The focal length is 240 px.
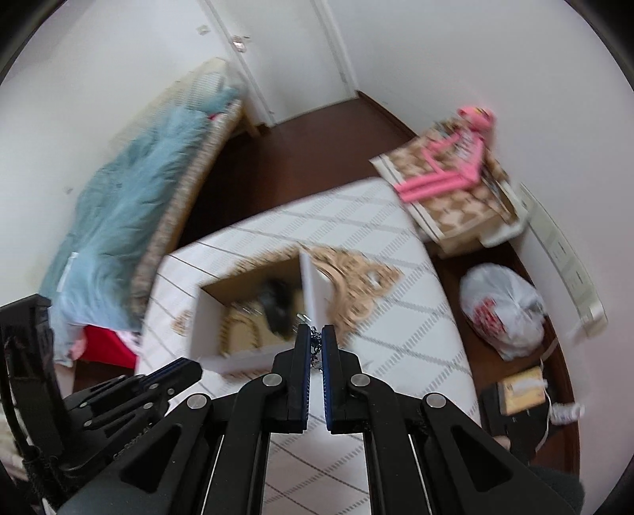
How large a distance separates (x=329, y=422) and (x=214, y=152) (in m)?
1.405

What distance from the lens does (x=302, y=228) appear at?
0.436 metres

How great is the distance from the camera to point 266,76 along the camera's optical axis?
1695 mm

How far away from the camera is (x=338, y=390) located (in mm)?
76

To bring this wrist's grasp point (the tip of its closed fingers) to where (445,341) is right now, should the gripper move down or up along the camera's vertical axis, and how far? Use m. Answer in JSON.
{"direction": "down", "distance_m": 0.049}

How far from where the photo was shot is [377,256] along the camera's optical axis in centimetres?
35.1

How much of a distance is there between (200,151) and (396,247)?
1.141 metres

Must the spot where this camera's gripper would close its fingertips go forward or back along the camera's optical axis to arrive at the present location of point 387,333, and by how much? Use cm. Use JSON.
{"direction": "forward", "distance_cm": 15.4}

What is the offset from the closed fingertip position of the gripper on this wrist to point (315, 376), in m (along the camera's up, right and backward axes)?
(-0.097, -0.001, -0.155)

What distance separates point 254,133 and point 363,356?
7.775ft

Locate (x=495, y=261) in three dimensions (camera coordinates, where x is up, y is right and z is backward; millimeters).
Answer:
(28, 619, -673)

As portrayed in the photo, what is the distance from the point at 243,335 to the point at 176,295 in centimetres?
22.2

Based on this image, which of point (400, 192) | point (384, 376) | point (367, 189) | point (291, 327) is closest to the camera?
point (384, 376)

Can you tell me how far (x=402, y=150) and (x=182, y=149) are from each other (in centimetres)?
93.4

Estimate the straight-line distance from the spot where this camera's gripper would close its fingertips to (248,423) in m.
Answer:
0.076

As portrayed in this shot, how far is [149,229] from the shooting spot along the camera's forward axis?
0.652 meters

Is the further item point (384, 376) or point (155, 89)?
point (155, 89)

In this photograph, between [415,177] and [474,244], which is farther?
[415,177]

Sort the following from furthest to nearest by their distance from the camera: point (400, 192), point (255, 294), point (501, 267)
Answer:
point (400, 192), point (501, 267), point (255, 294)

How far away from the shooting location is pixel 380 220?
0.387m

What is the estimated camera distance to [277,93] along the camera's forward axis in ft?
6.104

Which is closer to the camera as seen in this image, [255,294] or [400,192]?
[255,294]

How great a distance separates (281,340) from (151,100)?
8.640 feet

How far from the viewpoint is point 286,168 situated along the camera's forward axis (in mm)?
1502

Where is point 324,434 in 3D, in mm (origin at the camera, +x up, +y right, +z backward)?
(-192, 11, -237)

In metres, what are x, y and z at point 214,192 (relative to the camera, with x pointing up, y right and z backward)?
(0.583, -0.765, -1.679)

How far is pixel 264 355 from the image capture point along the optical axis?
25.4 centimetres
